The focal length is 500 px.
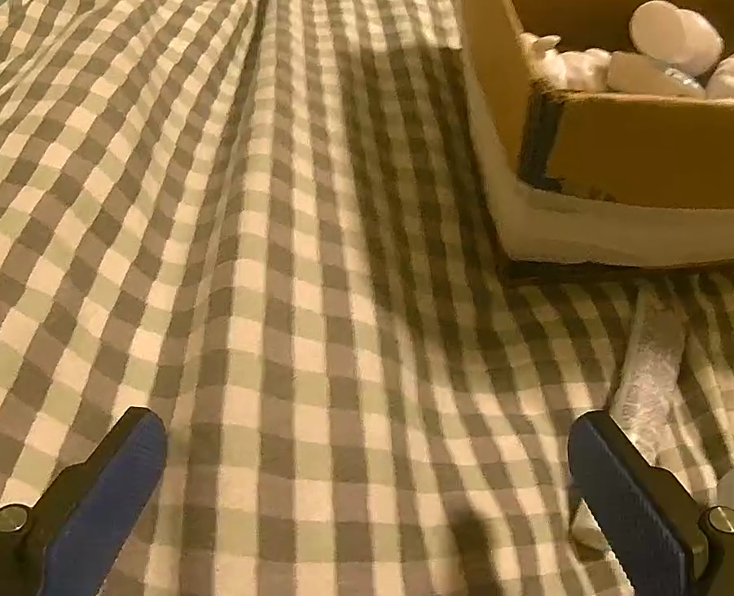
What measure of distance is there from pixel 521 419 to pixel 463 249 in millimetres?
79

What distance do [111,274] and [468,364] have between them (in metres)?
0.13

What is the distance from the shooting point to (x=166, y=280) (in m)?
0.16

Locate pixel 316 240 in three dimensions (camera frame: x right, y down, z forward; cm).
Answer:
(-1.7, -1.9, 16.3)

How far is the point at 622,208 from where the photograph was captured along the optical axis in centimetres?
15.4

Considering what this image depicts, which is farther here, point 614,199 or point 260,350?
point 614,199

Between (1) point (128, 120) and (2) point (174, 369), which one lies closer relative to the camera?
(2) point (174, 369)

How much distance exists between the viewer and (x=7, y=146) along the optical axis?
0.13 m

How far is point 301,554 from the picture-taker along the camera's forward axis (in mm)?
102

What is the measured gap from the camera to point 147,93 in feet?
0.61

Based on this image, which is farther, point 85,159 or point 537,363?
point 537,363

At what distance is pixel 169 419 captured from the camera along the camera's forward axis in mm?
122

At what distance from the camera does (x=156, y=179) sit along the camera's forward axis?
0.577 feet

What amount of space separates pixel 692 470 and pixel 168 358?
19.6 cm

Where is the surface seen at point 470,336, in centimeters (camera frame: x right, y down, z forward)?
(4.0, 1.5, 19.3)

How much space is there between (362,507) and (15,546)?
0.262 ft

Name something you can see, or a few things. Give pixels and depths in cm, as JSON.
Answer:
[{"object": "box", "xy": [710, 146], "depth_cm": 12.6}, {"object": "checked bedspread", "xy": [181, 203], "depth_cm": 18.3}]

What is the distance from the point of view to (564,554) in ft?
0.45
